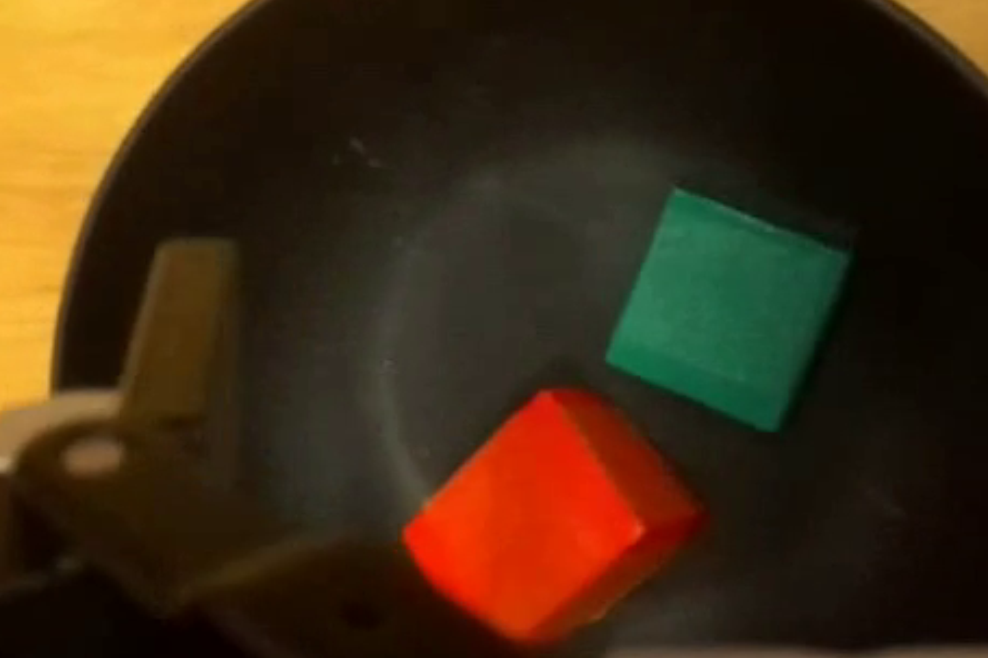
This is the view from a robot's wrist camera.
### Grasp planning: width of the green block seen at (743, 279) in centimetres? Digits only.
3.3

